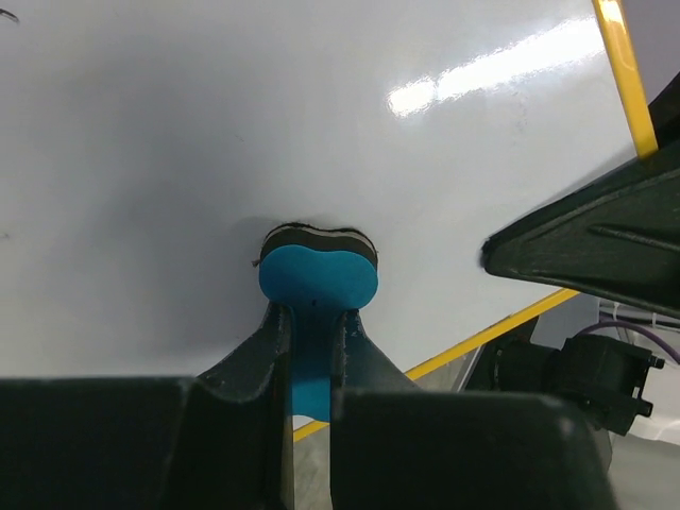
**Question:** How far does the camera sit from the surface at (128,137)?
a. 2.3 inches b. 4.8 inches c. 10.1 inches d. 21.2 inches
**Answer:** b. 4.8 inches

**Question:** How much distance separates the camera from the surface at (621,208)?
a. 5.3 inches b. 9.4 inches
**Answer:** a. 5.3 inches

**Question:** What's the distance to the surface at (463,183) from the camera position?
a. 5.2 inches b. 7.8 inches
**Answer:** a. 5.2 inches

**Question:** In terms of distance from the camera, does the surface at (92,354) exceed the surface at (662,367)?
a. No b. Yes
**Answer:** a. No

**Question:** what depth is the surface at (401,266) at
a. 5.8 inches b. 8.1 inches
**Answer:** a. 5.8 inches

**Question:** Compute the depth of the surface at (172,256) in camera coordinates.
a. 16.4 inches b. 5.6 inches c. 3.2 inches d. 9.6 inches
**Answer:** b. 5.6 inches

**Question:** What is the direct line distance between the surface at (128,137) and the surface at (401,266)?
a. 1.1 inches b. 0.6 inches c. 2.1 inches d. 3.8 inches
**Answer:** d. 3.8 inches

